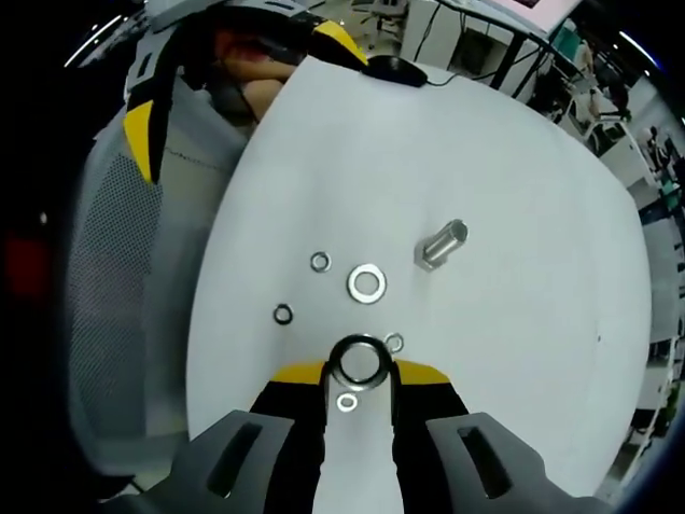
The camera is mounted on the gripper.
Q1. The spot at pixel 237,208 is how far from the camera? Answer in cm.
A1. 22.8 cm

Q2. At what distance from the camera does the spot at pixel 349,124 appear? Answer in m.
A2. 0.258 m

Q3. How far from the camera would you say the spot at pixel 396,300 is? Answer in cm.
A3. 20.1 cm

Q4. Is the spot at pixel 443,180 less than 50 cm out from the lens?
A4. Yep

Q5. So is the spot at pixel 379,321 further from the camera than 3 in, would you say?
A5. Yep

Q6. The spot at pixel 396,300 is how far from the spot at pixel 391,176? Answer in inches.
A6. 5.2 in

